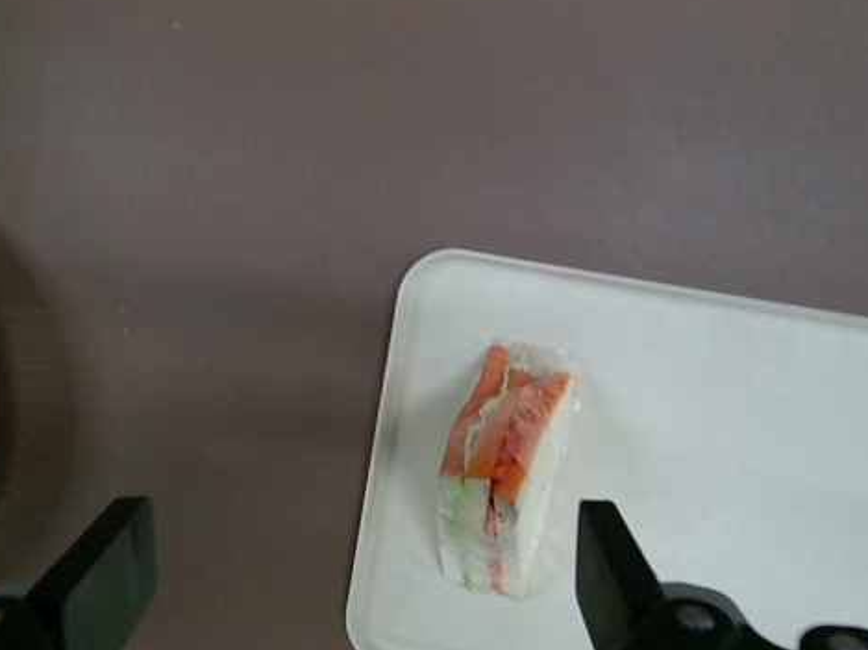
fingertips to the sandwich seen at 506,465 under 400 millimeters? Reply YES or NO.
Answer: YES
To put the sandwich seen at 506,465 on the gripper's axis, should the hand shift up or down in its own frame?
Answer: Down
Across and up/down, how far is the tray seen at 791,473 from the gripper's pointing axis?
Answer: Right: 229 millimeters, down: 104 millimeters
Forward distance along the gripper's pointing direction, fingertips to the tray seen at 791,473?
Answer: 241 millimeters
